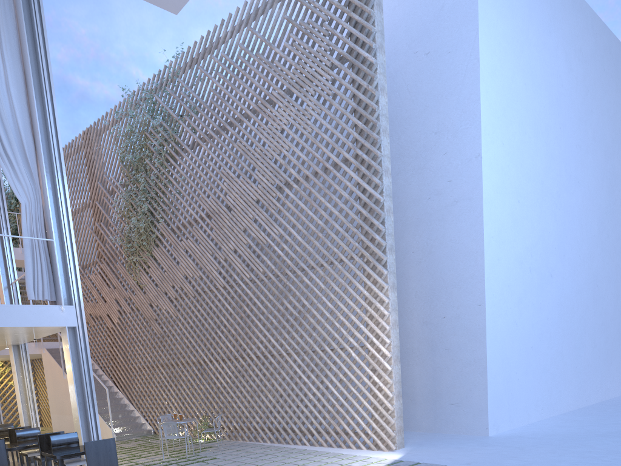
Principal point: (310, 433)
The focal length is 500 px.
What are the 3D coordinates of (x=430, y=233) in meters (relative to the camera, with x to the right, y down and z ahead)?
(1.16, -1.93, 4.81)

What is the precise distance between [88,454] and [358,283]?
2536 mm

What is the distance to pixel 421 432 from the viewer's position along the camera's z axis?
205 inches

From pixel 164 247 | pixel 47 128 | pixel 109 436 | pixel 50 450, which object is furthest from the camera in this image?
pixel 109 436

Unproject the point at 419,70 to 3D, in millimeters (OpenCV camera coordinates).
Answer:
(1014, -3380, 4648)

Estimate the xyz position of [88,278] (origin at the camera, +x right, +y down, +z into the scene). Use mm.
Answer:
(-3223, -2246, 7236)

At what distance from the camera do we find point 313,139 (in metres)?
4.30

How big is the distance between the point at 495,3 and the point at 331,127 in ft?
6.15

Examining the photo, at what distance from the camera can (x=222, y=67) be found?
487cm

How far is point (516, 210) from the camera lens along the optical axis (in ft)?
15.8

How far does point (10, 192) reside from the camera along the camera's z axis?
8368 mm

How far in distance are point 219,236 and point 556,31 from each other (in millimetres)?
4105

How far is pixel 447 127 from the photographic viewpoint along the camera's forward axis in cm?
453

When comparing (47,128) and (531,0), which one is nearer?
(47,128)

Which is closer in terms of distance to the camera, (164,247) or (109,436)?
(164,247)

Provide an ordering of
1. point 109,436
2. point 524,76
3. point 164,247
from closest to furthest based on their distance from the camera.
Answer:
1. point 524,76
2. point 164,247
3. point 109,436

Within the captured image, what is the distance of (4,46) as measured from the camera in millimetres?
3683

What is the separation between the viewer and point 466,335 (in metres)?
4.70

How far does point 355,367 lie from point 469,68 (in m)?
2.75

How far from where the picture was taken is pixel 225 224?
5179 mm

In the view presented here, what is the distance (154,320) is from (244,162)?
7.44ft

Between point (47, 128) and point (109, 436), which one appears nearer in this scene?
point (47, 128)

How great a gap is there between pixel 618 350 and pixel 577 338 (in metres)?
1.54
